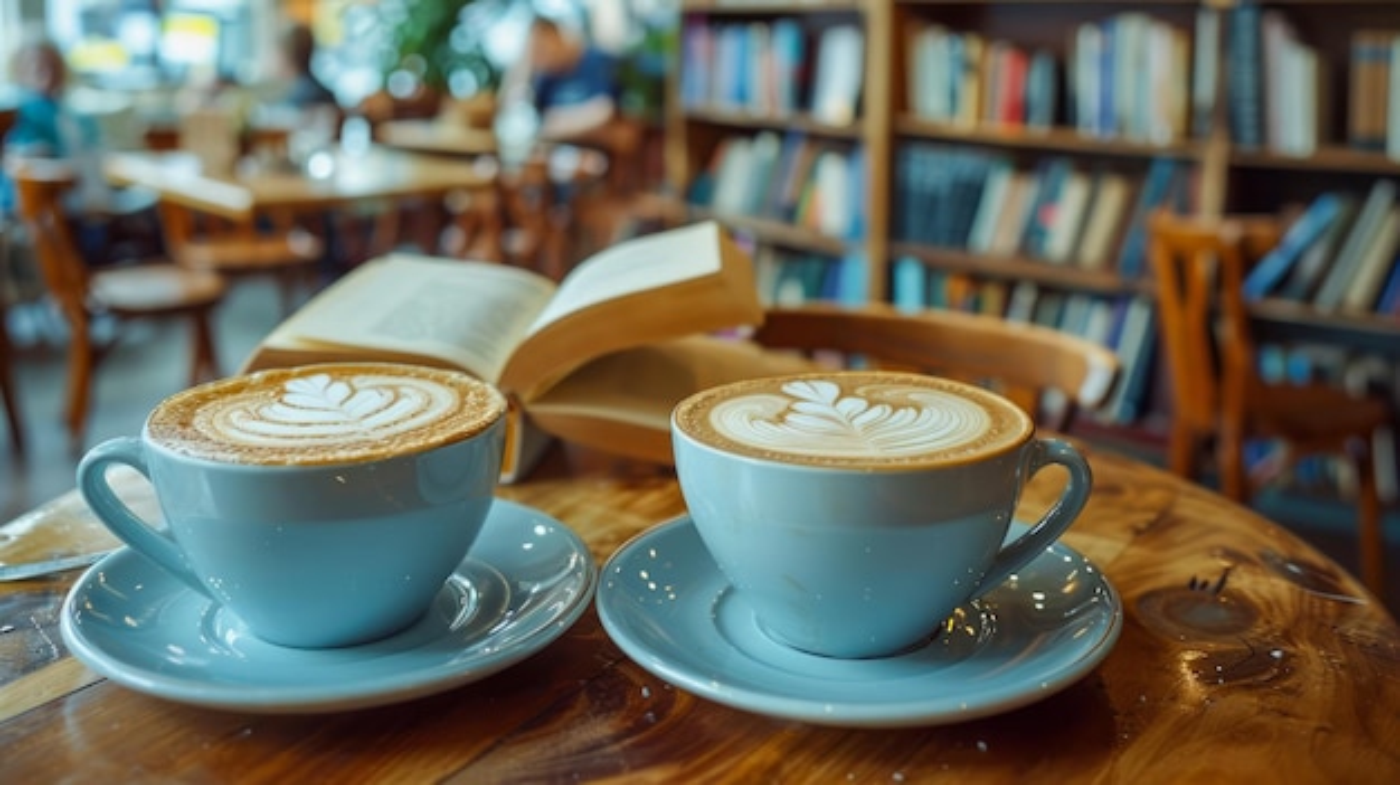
Pick the larger object: the blue saucer at pixel <388, 669> or the light blue cup at pixel <307, 531>. -> blue saucer
For this image, determine the depth of the blue saucer at pixel <388, 669>. I need it in centimeters. Leave out the unit. -> 65.7
Do you think the light blue cup at pixel <307, 531> or the open book at pixel <553, 334> is closer to the camera? -> light blue cup
